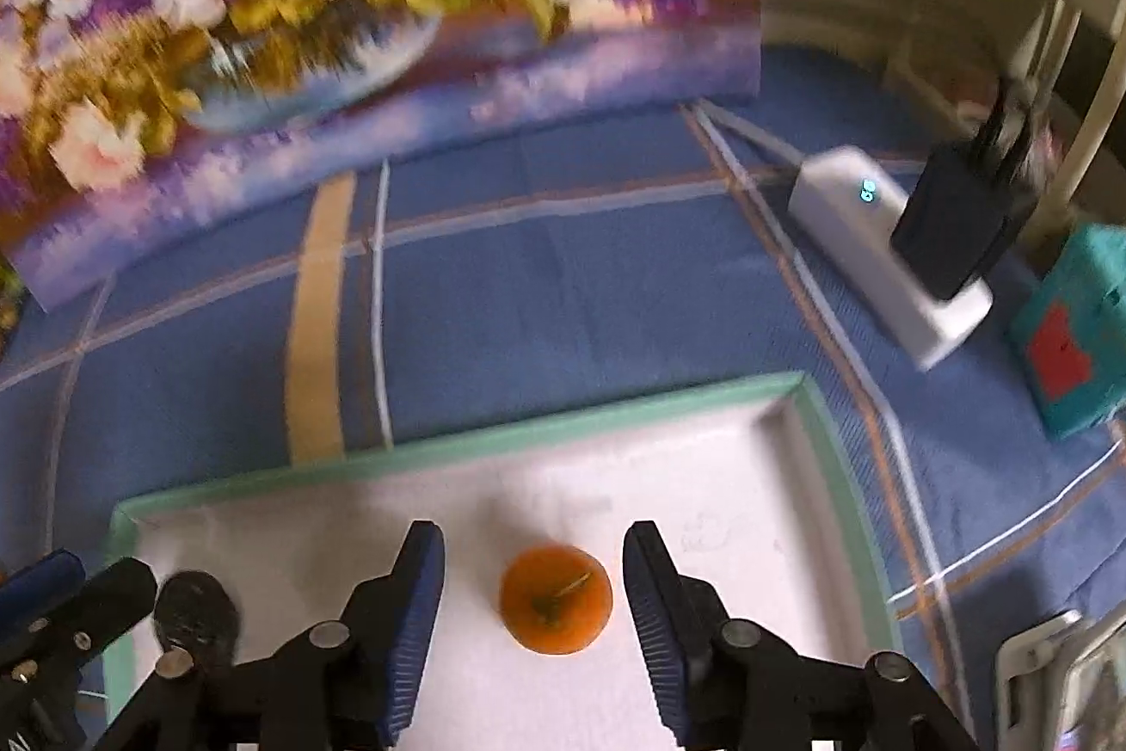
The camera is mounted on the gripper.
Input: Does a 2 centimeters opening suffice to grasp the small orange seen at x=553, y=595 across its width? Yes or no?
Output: No.
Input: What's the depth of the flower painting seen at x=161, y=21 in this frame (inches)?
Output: 7.4 inches.
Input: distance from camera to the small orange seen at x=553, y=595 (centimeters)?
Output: 14.6 centimeters.
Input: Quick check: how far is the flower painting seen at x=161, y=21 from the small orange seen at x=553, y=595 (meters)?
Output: 0.355 meters.
